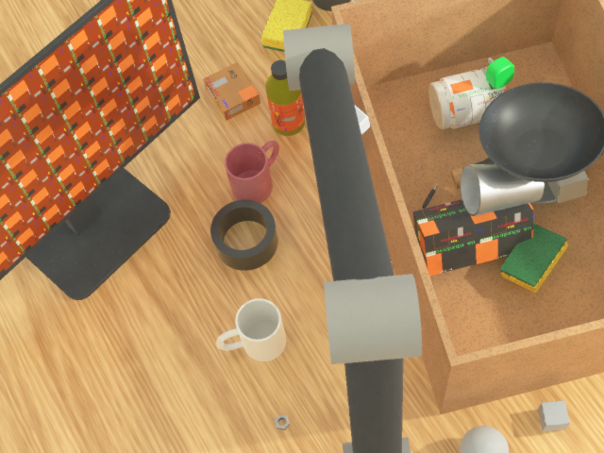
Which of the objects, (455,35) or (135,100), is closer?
(135,100)

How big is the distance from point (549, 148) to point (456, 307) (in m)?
0.277

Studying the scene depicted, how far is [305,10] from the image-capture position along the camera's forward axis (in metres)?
1.676

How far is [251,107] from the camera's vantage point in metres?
1.623

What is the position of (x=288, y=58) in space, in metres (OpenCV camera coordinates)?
(-0.017, -0.206, 1.141)

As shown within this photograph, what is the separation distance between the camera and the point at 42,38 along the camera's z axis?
173.2 cm

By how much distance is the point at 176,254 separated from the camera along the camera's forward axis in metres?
1.507

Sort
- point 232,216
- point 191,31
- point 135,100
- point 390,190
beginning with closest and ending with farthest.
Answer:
point 390,190 < point 135,100 < point 232,216 < point 191,31

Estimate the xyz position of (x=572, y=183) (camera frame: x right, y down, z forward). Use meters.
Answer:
(0.413, -0.066, 1.420)

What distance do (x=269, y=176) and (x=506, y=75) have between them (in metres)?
0.411

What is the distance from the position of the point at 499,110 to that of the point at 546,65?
0.891 feet

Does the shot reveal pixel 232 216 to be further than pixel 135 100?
Yes

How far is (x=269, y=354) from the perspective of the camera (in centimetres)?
138.9

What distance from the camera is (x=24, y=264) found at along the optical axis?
1.518m

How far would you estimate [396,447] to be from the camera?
1.074 meters

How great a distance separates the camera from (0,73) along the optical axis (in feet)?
5.583

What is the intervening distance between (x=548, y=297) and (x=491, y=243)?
12.4 cm
